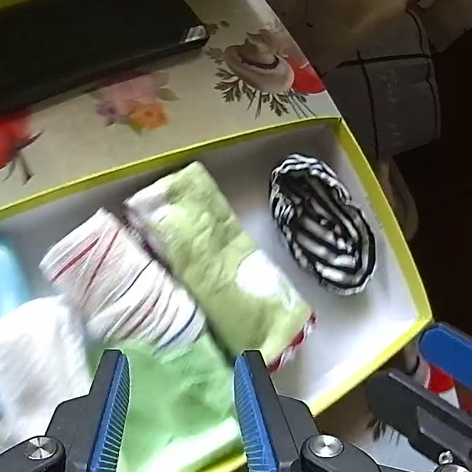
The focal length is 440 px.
### The green towel at pixel (x=253, y=309) — how long is it? Round it.
About 4 inches.

### Give the depth of the black phone at pixel (x=31, y=52) relative to the camera. Round it.
10 inches.

